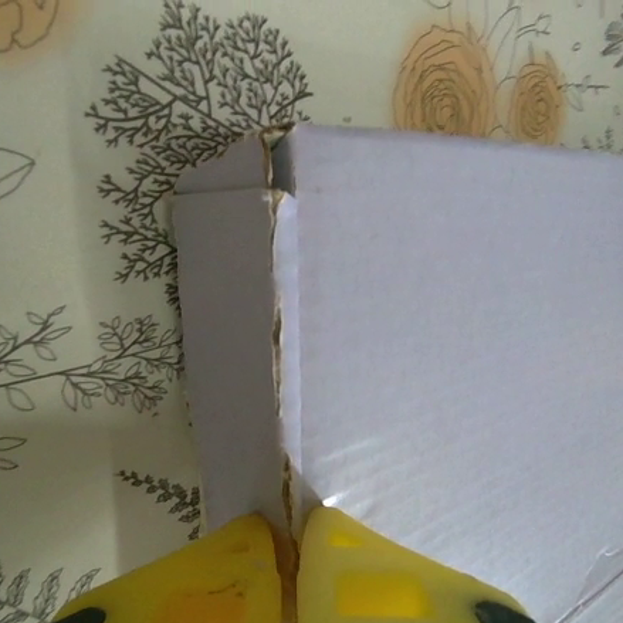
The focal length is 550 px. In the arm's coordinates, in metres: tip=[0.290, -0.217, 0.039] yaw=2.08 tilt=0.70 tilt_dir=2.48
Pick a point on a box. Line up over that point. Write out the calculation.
Box: pixel (487, 355)
Where the gripper would land: (228, 502)
Offset right in the picture ≈ 0.051 m
Offset up in the picture ≈ 0.025 m
Picture right, in the arm's axes = (cos(yaw), sin(yaw)) = (cos(2.08), sin(2.08)) = (-0.487, 0.873)
Picture up, in the arm's axes = (-sin(yaw), cos(yaw)) = (-0.873, -0.487)
Move = offset right × picture right + offset up × picture up = 0.051 × (-0.487, 0.873) + 0.025 × (-0.873, -0.487) = (-0.047, 0.032) m
Goal = tip + move = (0.290, -0.217) + (-0.047, 0.032) = (0.243, -0.185) m
Distance to move = √((-0.047)² + 0.032²) = 0.057 m
Lined up to begin with (within 0.02 m)? 0.057 ≥ 0.02, so no
